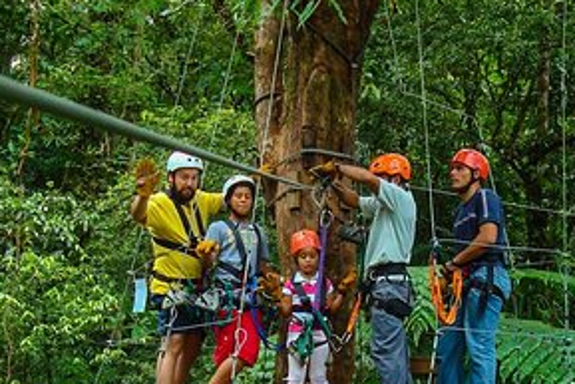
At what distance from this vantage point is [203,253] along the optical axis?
4.70m

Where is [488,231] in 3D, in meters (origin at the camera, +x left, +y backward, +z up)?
(-0.86, -4.80, -0.17)

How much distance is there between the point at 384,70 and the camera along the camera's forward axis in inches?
345

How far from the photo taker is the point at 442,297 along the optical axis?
16.4 ft

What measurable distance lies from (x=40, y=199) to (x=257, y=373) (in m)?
3.62

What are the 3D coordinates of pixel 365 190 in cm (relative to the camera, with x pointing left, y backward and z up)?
(-42, -607, 1)

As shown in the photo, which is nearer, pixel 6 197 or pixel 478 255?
pixel 478 255

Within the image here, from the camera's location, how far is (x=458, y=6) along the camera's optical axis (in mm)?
8919

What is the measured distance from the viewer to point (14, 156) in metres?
12.6

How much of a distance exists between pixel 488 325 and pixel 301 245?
0.91 m

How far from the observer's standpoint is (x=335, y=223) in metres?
5.08

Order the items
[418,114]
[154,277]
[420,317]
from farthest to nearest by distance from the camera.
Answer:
[418,114] → [420,317] → [154,277]

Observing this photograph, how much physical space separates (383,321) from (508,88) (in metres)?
4.75

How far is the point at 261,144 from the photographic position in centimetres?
527

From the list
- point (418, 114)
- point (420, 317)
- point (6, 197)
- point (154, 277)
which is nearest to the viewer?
point (154, 277)

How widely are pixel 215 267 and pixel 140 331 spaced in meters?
4.25

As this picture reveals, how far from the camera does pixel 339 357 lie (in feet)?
16.6

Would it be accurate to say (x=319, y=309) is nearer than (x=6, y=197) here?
Yes

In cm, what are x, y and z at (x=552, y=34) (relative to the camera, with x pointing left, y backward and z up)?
(-203, -873, 120)

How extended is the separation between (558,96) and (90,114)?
27.8 ft

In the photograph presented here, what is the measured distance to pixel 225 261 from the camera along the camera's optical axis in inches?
191

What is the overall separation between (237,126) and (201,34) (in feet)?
8.41

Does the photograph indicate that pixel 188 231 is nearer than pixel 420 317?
Yes
